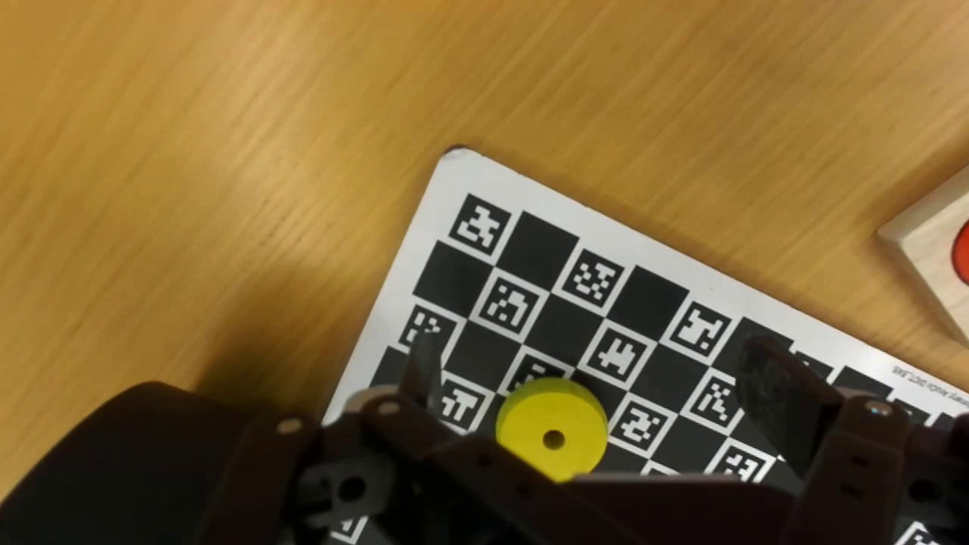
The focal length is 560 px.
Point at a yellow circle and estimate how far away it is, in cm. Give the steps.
Pixel: (553, 426)
Edges: (510, 394), (601, 456)
Span in the image = sqrt((601 - 510)^2 + (456 - 394)^2) = 110 px
Physical span ≈ 3.7 cm
Depth = focal length * physical span / span in the image = 560 * 3.7 / 110 = 18.8 cm
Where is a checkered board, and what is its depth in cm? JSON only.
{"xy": [553, 296], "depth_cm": 17.9}
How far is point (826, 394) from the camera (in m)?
0.125
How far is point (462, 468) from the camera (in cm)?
8.9
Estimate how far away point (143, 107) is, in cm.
17.2
